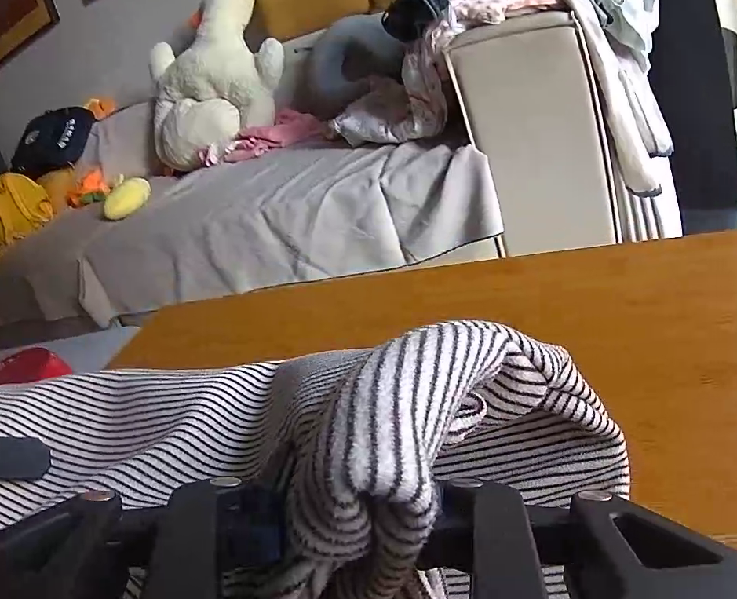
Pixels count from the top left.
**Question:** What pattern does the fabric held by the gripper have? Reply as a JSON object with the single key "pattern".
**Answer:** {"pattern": "striped"}

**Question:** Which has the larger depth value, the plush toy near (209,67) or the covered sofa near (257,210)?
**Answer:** The plush toy.

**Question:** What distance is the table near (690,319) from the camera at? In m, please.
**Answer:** Approximately 0.32 metres.

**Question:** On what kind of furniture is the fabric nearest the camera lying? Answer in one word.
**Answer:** Table

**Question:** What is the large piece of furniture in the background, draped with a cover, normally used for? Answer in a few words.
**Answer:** Sitting or lounging on

